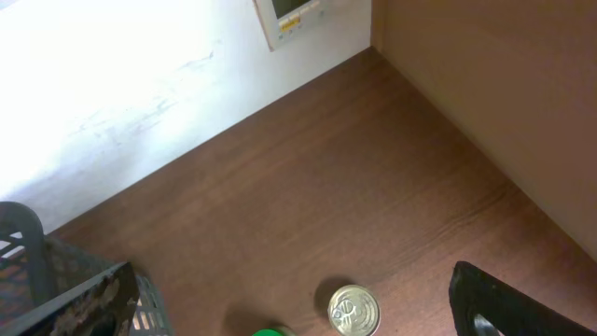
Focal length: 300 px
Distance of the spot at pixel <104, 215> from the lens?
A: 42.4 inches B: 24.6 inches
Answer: B
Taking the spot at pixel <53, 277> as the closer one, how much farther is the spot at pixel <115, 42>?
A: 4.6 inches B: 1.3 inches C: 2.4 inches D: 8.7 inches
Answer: A
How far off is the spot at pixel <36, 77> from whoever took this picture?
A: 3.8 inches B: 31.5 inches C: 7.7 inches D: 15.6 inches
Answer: D
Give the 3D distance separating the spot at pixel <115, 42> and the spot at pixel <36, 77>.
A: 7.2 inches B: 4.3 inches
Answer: B
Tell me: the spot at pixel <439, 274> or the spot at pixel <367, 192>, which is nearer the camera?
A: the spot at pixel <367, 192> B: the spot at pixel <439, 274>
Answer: B
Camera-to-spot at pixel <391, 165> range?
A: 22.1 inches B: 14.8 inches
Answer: A
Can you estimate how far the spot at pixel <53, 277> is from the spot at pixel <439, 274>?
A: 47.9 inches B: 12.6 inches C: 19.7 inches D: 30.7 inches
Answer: C
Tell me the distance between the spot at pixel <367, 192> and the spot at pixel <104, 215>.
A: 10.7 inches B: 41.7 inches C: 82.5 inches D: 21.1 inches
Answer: D
